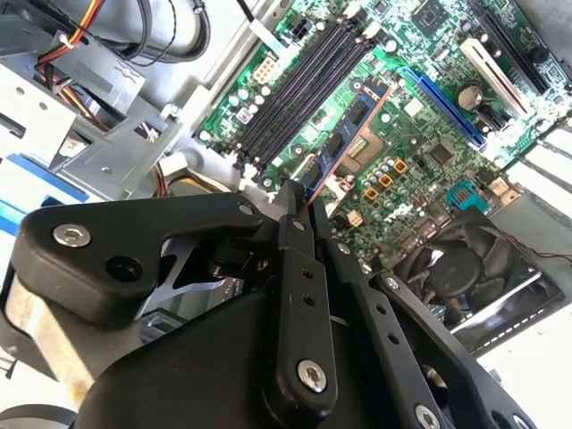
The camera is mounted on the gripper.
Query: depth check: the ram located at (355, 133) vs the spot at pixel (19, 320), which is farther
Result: the ram located at (355, 133)
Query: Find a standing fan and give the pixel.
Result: no standing fan in this image
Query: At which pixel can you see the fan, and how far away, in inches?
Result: (457, 267), 10.9 inches
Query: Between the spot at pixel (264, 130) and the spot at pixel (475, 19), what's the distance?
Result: roughly 7.4 inches
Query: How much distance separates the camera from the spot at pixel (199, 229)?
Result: roughly 3.6 inches
